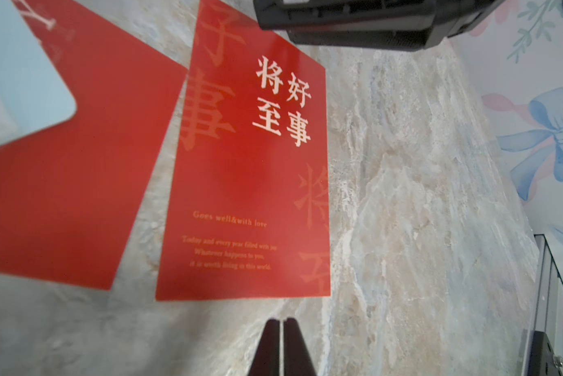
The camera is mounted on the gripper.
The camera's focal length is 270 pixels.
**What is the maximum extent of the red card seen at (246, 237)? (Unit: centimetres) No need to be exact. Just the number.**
14

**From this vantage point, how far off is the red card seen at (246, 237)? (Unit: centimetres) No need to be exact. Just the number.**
13

